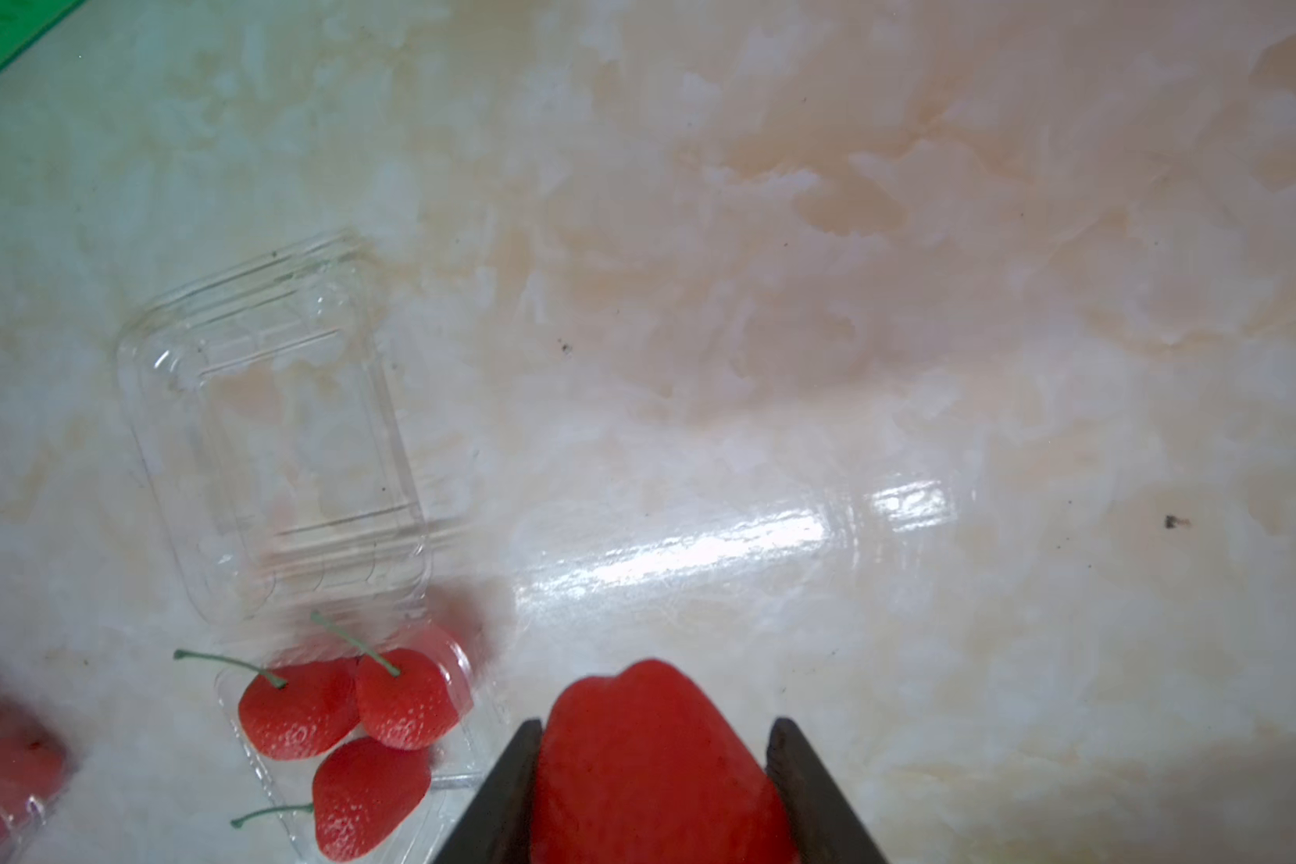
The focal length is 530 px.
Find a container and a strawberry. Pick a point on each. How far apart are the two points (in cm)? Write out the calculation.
Container: pixel (260, 365), depth ≈ 18.4 cm
Strawberry: pixel (661, 847), depth ≈ 6.8 cm
Gap in the image plane ≈ 15.8 cm
Depth gap = 18.4 − 6.8 = 11.6 cm
Distance = √(gap in the image plane² + depth gap²) = √(15.8² + 11.6²) = 19.6 cm
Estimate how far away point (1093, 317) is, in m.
0.141
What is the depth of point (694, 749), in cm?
7.8
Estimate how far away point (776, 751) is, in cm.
8.9
